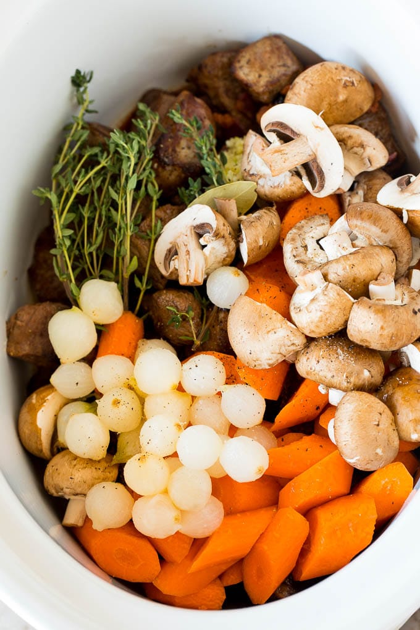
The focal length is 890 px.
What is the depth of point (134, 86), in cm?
49.7
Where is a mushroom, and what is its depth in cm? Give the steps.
Position in the image: (301, 148)
Edges: (267, 110), (336, 187)
Apparent size = sqrt((336 - 267)^2 + (187 - 110)^2) = 103 px
Physical size: about 5.0 cm
Depth = focal length * physical size / apparent size = 890 * 5.0 / 103 = 43.2 cm
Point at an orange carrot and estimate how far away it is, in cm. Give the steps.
Position in the image: (275, 554)
Edges: (251, 600), (296, 511)
Apparent size = sqrt((296 - 251)^2 + (600 - 511)^2) = 100 px
Physical size: about 4.4 cm
Depth = focal length * physical size / apparent size = 890 * 4.4 / 100 = 39.2 cm
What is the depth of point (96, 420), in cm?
41.0
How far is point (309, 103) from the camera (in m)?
0.436
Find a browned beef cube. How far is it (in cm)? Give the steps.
Position in the image: (266, 67)
Edges: (241, 82), (292, 52)
Apparent size = sqrt((292 - 241)^2 + (82 - 52)^2) = 59 px
Physical size: about 3.1 cm
Depth = focal length * physical size / apparent size = 890 * 3.1 / 59 = 46.8 cm
